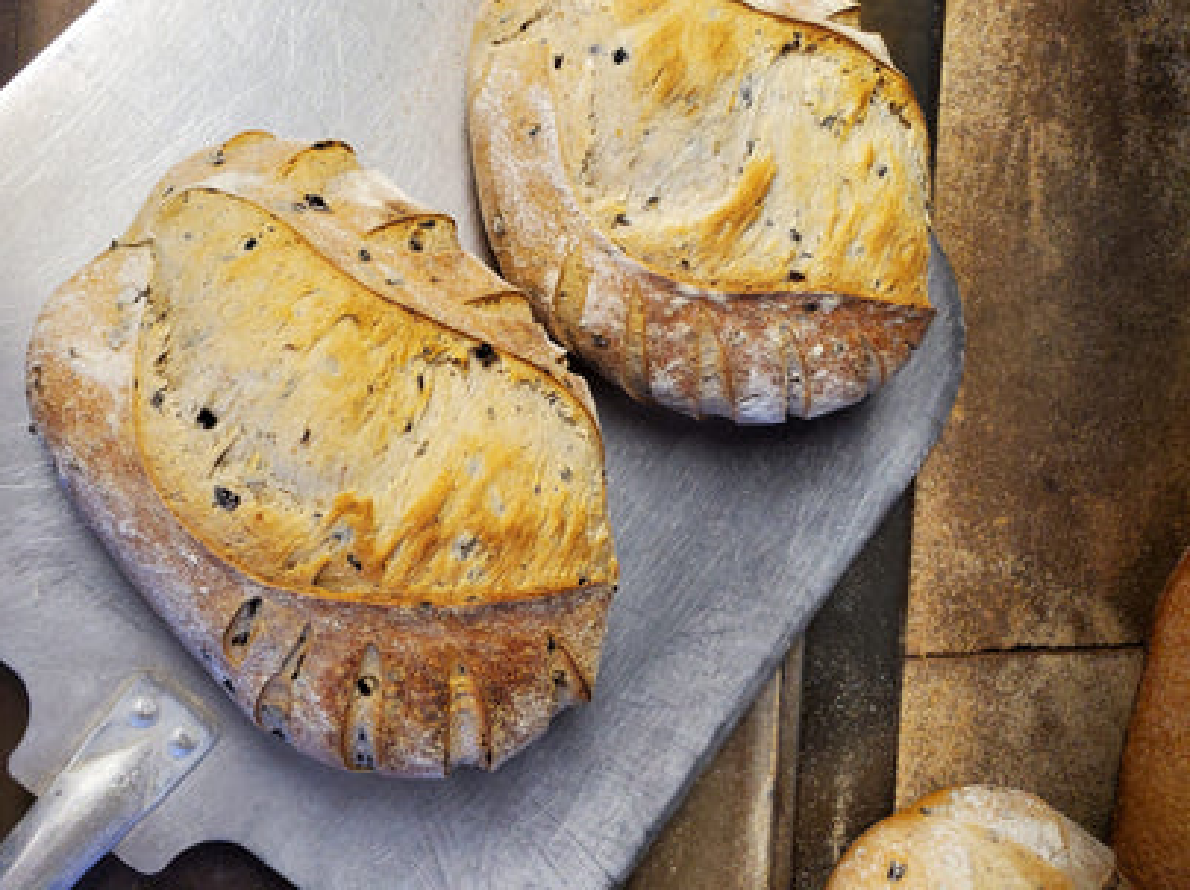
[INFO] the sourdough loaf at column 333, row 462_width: 16 centimetres
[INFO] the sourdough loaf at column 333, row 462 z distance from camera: 57 centimetres
